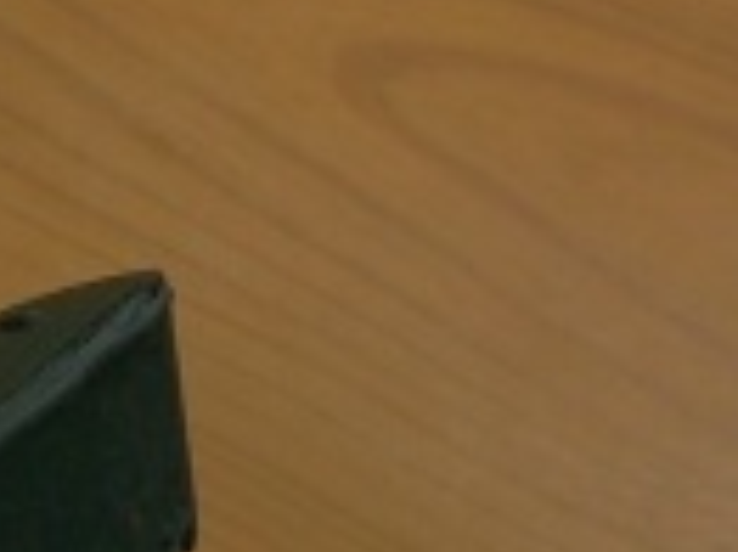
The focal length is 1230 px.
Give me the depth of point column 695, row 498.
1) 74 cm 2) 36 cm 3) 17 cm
3
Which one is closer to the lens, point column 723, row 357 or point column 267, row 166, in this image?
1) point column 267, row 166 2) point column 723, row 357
2
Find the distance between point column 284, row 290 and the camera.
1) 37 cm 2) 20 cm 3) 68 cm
2
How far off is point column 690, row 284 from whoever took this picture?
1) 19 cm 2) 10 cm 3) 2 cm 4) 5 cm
1
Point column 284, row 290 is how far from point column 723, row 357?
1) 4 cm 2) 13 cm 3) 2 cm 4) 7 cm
4
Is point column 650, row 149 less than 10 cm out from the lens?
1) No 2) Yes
1
